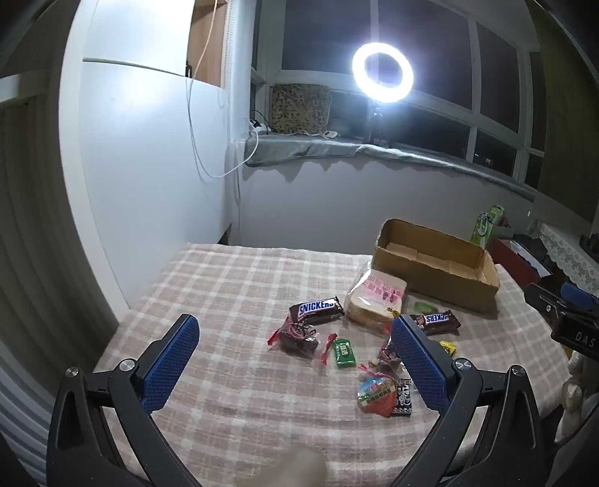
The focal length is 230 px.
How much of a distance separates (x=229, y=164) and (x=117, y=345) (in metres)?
0.688

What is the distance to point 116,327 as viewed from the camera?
26.0 centimetres

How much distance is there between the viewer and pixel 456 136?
50.91 inches

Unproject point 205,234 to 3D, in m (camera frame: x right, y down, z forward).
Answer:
(-0.265, -0.044, 0.646)

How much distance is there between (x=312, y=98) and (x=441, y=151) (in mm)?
1024

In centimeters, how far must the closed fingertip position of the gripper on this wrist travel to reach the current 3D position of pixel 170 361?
7.6

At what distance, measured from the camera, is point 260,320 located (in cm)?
31.3

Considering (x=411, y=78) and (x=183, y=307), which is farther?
(x=411, y=78)

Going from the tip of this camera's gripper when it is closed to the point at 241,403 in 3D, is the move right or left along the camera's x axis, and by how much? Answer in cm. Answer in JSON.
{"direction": "left", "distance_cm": 5.7}

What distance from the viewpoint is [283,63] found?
114.1 cm

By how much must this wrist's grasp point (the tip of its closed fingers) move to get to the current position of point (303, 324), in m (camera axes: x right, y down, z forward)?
(0.010, 0.058, 0.141)

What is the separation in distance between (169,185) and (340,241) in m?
0.672

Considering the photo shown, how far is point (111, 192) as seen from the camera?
25.4 centimetres

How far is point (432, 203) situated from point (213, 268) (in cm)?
84.9

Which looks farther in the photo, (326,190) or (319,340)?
(326,190)

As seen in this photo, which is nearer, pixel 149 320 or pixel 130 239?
pixel 149 320

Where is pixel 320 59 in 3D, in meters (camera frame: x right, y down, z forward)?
(0.165, -1.235, 1.116)

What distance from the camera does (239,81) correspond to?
0.706 meters

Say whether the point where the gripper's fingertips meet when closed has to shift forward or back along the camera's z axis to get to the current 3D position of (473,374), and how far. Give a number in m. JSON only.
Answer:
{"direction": "back", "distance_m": 0.077}

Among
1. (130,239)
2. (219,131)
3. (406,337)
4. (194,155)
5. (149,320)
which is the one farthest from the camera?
(219,131)

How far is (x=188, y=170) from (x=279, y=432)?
0.548 meters

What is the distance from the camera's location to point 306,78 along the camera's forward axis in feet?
3.826

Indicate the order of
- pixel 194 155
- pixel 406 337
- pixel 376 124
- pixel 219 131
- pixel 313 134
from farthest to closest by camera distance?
pixel 313 134 > pixel 376 124 > pixel 219 131 > pixel 194 155 > pixel 406 337

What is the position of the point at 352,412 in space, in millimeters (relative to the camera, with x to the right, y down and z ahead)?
(60, 173, 195)

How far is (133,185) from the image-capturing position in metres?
0.305

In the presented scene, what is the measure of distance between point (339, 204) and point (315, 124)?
75.2cm

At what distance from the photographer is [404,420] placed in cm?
17.7
